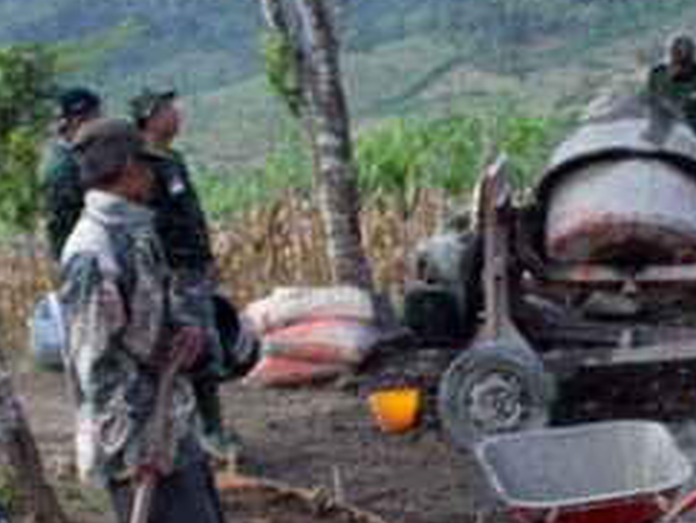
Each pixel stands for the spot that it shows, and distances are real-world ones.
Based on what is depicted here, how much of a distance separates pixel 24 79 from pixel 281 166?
4.56 meters

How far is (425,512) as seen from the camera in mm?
7417

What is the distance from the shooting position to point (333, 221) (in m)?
11.0

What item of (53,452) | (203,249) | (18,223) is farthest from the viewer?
(18,223)

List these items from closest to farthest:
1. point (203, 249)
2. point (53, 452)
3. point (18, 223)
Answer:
point (203, 249), point (53, 452), point (18, 223)

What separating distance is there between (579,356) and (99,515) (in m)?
2.51

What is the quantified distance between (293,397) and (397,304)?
2.46m

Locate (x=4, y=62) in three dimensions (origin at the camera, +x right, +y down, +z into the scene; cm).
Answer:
(-316, -185, 1597)

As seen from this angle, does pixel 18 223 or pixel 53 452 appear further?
pixel 18 223

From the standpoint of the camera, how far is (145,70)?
59.8m

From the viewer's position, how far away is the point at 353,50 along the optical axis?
196ft

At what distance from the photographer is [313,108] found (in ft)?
36.1

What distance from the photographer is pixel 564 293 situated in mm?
9470

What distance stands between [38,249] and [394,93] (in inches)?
1478

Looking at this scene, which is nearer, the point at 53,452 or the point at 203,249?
the point at 203,249

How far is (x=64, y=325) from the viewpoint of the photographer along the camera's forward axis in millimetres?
4891

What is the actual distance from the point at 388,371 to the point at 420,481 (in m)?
1.91

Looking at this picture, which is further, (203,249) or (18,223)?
(18,223)

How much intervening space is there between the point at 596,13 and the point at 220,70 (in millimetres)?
12990

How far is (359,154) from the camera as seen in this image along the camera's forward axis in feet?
60.4

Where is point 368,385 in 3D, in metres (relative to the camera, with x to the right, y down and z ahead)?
(0.13, 0.73, 9.71)

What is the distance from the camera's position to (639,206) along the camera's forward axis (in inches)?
319

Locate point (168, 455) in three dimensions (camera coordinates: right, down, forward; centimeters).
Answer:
(-50, 55, 481)
